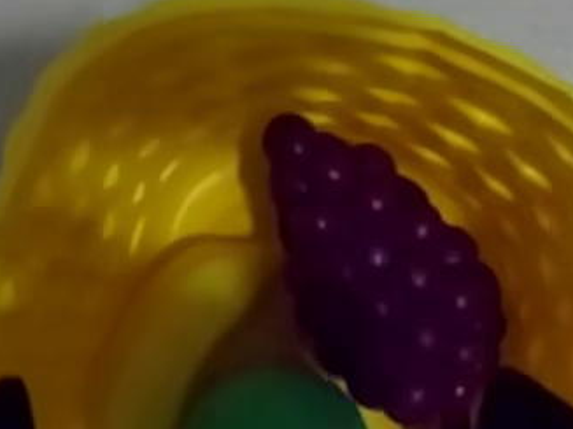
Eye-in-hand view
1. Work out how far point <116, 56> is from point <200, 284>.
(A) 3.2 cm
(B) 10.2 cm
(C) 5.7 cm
(B)
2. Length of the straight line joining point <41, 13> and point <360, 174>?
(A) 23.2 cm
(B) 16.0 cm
(B)
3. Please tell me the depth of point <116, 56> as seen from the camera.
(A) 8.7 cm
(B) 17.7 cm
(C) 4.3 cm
(B)
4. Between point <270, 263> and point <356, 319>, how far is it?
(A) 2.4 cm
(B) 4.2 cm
(B)
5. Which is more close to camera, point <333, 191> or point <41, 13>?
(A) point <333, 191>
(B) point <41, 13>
(A)
